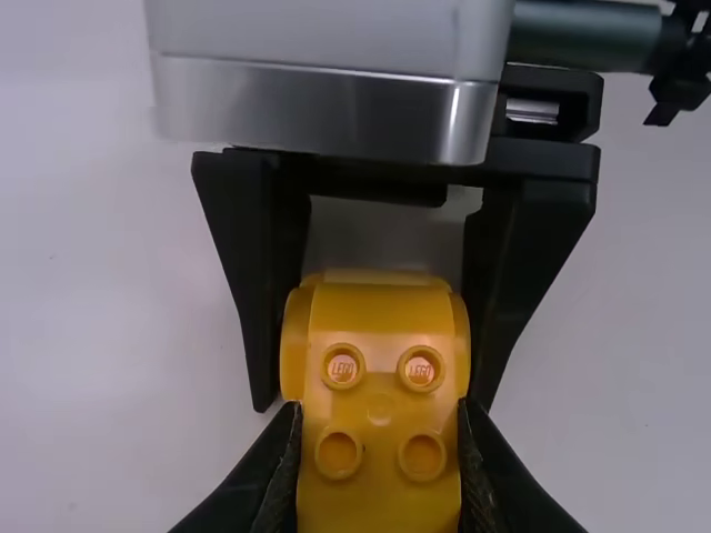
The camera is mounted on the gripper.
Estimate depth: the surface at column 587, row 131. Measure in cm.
I'd say 10.5 cm.
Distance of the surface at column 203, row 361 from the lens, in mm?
The camera is 149 mm from the surface at column 203, row 361.
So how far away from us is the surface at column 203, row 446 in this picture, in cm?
Roughly 13.8 cm.
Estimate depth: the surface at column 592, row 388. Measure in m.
The depth is 0.150 m.
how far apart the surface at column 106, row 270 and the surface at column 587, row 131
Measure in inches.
roughly 6.5 in
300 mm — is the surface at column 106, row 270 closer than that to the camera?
Yes
